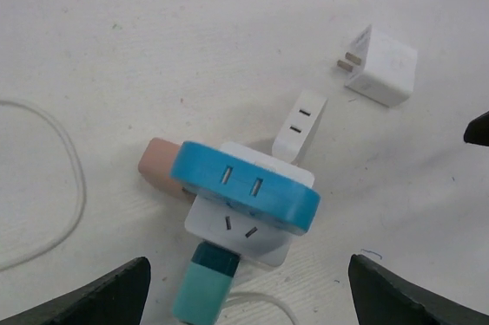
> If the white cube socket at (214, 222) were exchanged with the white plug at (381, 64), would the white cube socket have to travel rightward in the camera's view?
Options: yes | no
yes
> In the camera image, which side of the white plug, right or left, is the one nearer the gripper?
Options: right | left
left
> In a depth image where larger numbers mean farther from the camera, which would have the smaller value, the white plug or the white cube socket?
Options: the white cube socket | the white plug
the white cube socket
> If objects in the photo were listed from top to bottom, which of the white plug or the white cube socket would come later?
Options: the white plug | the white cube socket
the white cube socket
